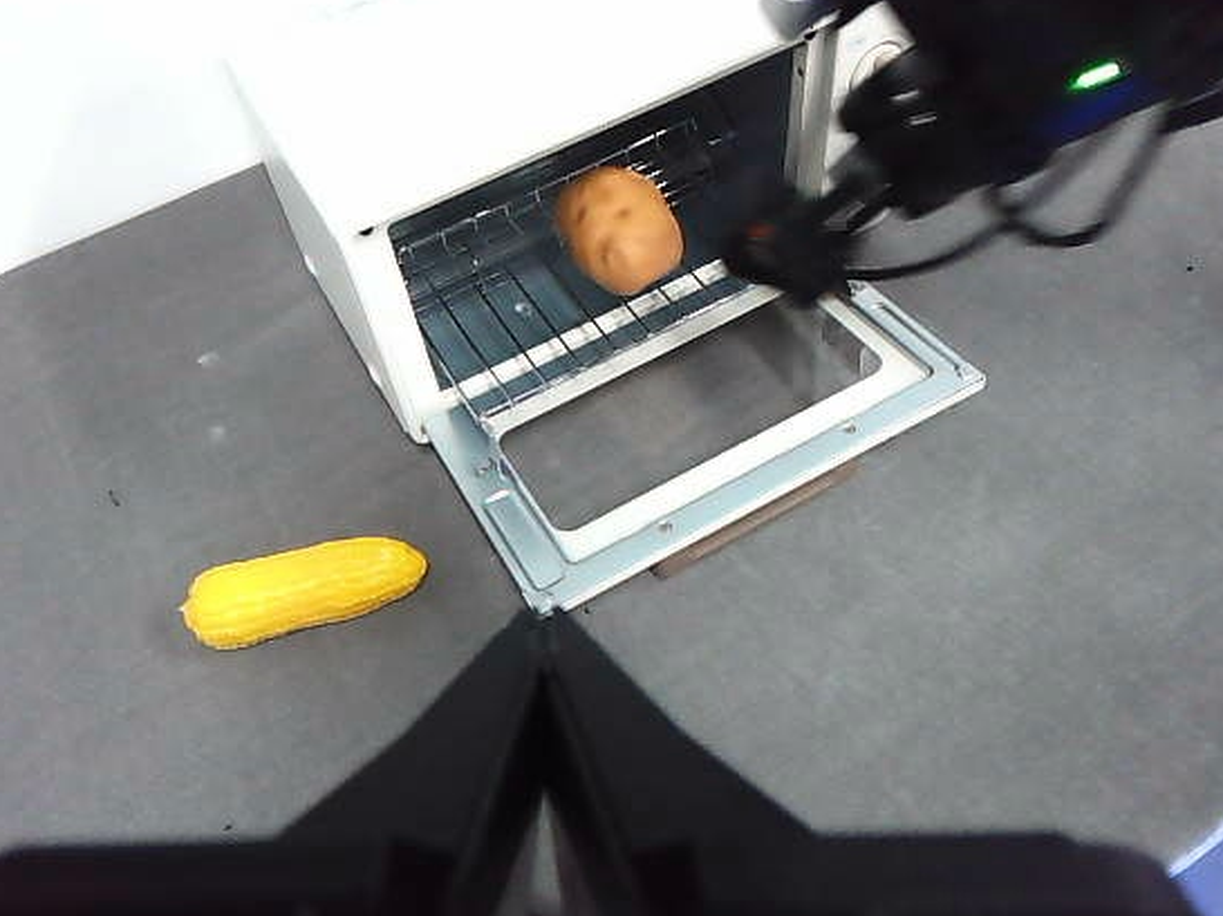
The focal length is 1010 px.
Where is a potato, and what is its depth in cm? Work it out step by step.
Position in the image: (621, 231)
Endpoints: (586, 172), (650, 283)
Size in the image = √((650 − 586)² + (283 − 172)²) = 128 px
True size ≈ 7.4 cm
Depth = focal length × true size / size in the image = 1010 × 7.4 / 128 = 58.4 cm
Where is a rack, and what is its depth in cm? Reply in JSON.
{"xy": [511, 316], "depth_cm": 67.7}
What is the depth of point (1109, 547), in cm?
55.9
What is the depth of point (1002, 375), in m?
0.639
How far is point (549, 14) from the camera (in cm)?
57.1
